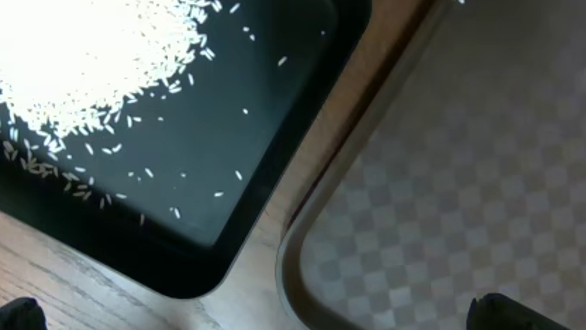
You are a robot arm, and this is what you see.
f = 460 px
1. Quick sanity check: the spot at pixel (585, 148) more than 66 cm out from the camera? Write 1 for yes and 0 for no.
0
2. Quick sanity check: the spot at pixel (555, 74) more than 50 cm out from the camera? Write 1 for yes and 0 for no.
0
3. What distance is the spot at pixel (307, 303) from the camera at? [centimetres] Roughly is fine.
27 cm.
